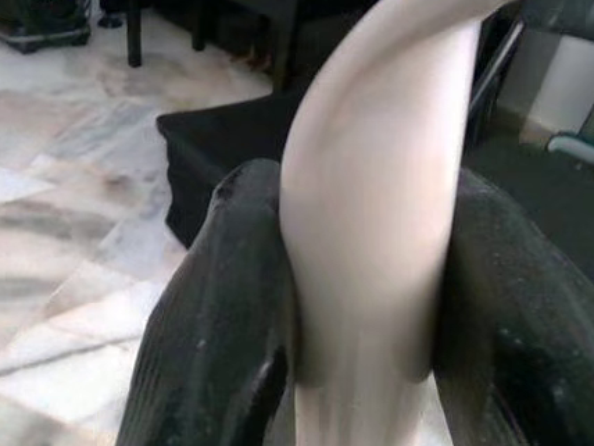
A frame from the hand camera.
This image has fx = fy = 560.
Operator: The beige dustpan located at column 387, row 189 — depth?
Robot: 6.2 cm.
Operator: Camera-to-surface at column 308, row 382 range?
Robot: 8.2 cm.
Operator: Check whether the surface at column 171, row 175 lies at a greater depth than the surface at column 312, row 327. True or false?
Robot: True.
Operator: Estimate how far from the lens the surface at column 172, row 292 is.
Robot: 6.7 cm.
